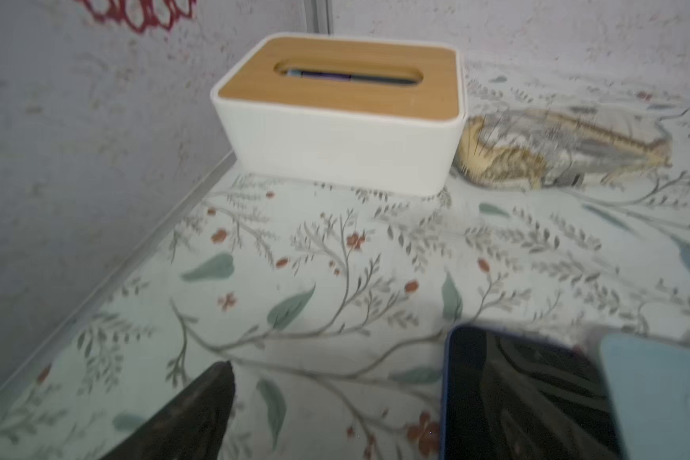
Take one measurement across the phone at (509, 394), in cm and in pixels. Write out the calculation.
Actual span: about 7.5 cm
Edges: (443, 394), (607, 394)
Apparent span = 607 - 443 = 164 px
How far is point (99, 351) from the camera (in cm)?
14.4
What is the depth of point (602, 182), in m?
0.211
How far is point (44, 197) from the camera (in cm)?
17.6
